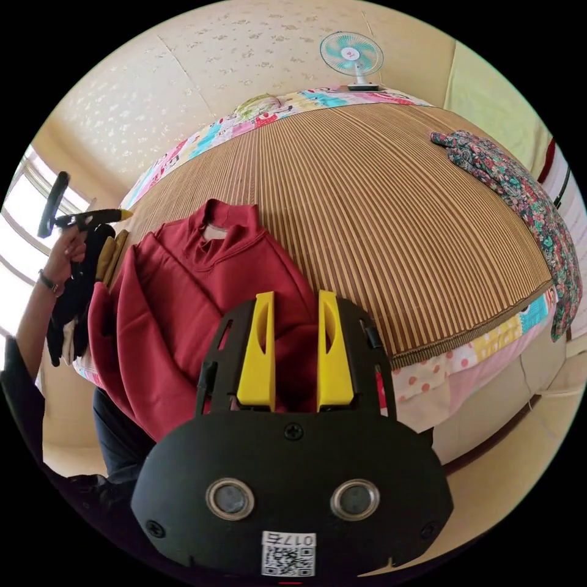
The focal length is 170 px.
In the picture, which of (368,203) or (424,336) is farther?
(368,203)

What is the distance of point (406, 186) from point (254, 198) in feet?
0.840

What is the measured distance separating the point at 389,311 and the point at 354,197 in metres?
0.171

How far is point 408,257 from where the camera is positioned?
0.555 feet

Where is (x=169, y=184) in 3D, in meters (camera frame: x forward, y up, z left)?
(0.466, 0.438, 0.481)

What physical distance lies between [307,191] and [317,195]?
0.021m

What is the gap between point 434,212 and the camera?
179 mm

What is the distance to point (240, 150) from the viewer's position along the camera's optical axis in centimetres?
38.5

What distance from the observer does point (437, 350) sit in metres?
0.133

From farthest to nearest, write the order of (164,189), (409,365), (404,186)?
(164,189) → (404,186) → (409,365)

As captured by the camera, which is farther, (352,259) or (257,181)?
(257,181)

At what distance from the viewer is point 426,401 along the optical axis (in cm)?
12.6

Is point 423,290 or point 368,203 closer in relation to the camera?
point 423,290

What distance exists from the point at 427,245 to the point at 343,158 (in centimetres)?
23.1

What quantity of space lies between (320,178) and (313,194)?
4.7cm

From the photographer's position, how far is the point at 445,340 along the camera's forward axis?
13.2 cm

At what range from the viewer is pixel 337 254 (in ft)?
0.629

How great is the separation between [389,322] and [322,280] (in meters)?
0.082

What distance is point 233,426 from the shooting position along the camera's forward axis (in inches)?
1.77

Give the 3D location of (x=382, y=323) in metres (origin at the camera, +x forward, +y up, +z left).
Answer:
(0.156, -0.022, -0.085)

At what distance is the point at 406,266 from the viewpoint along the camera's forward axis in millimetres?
167

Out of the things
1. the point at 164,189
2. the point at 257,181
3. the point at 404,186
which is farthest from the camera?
the point at 164,189

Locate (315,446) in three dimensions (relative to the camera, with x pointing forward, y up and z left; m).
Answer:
(0.041, -0.043, -0.006)
